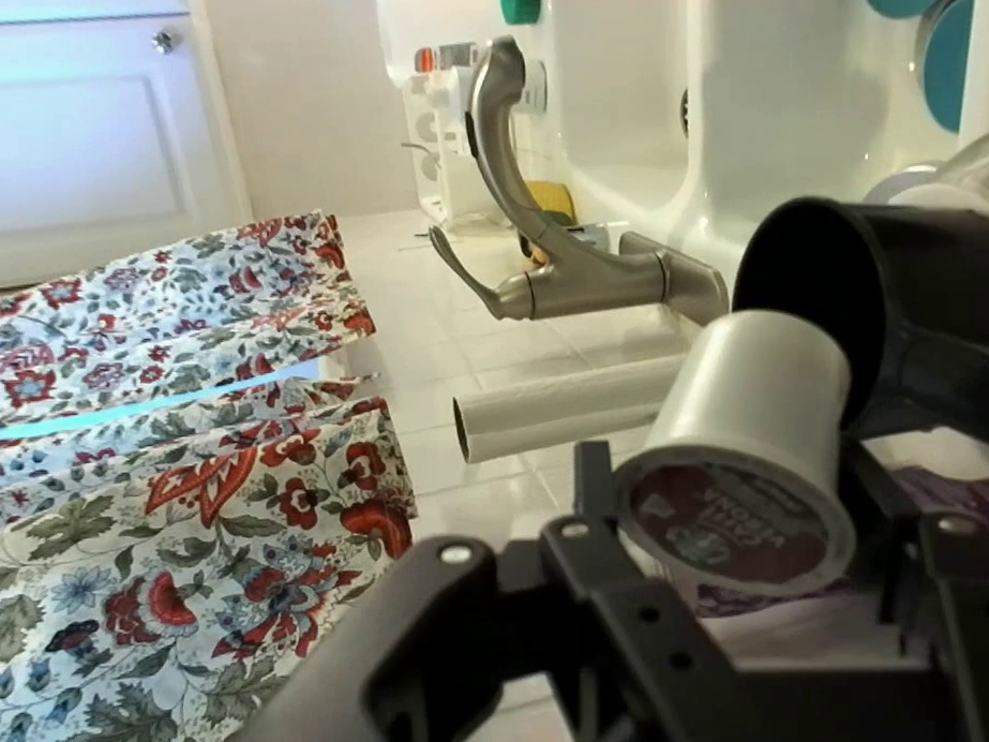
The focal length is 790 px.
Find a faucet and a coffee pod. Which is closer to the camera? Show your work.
Faucet: at (592, 280), depth ≈ 77.5 cm
Coffee pod: at (725, 489), depth ≈ 14.2 cm
Depths: 14.2 < 77.5
Answer: coffee pod
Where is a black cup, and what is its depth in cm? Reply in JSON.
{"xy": [905, 277], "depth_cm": 21.1}
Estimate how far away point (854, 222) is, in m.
0.217
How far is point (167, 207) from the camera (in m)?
1.213
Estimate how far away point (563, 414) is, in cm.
48.2
